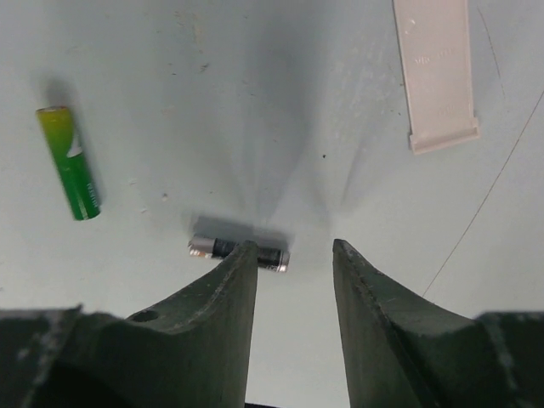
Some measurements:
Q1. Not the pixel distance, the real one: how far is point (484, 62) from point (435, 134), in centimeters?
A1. They're about 3.0 cm apart.

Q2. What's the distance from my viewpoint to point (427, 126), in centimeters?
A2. Estimated at 13.8 cm.

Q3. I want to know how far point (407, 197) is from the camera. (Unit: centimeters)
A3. Roughly 15.3 cm.

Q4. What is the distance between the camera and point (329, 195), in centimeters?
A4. About 15.3 cm.

